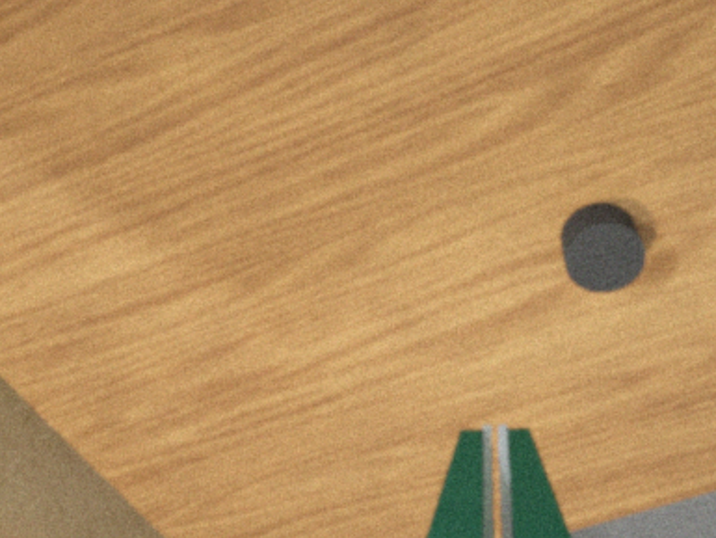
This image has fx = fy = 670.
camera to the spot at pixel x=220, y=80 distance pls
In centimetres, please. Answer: Around 39.5cm
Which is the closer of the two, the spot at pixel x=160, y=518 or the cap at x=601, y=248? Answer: The cap at x=601, y=248
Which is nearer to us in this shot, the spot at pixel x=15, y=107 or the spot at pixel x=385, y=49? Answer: The spot at pixel x=385, y=49
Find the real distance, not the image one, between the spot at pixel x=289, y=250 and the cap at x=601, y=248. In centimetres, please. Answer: Around 19.9cm
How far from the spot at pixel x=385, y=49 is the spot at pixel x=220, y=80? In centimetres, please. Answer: Around 9.6cm
